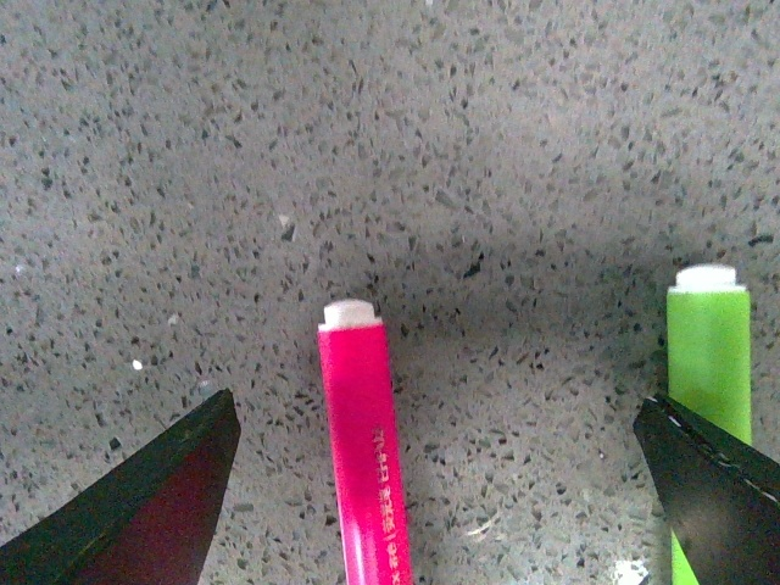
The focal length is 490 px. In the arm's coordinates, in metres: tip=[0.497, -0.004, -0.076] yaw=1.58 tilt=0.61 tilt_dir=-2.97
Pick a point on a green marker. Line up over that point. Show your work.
Green marker: at (708, 307)
Where the gripper would land: (430, 395)
Gap right in the image ≈ 0.058 m
Gap up in the image ≈ 0.021 m
Image right, in the arm's axes = (cos(yaw), sin(yaw)) = (cos(1.58), sin(1.58)) = (-0.009, 1.000)
Image up, in the arm's axes = (-sin(yaw), cos(yaw)) = (-1.000, -0.009)
Move = gap right × image right + gap up × image up = 0.058 × (-0.009, 1.000) + 0.021 × (-1.000, -0.009) = (-0.022, 0.058) m
Target = tip + move = (0.497, -0.004) + (-0.022, 0.058) = (0.475, 0.054) m
Length of the move = √((-0.022)² + 0.058²) = 0.062 m
Already lined up (within 0.02 m)? 0.062 ≥ 0.02, so no
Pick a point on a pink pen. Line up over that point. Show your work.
Pink pen: at (354, 340)
Where the gripper would land: (430, 395)
Gap right in the image ≈ -0.017 m
Gap up in the image ≈ 0.013 m
Image right, in the arm's axes = (cos(yaw), sin(yaw)) = (cos(1.58), sin(1.58)) = (-0.009, 1.000)
Image up, in the arm's axes = (-sin(yaw), cos(yaw)) = (-1.000, -0.009)
Move = gap right × image right + gap up × image up = -0.017 × (-0.009, 1.000) + 0.013 × (-1.000, -0.009) = (-0.013, -0.017) m
Target = tip + move = (0.497, -0.004) + (-0.013, -0.017) = (0.484, -0.021) m
Length of the move = √((-0.013)² + (-0.017)²) = 0.021 m
Already lined up (within 0.02 m)? 0.021 ≥ 0.02, so no
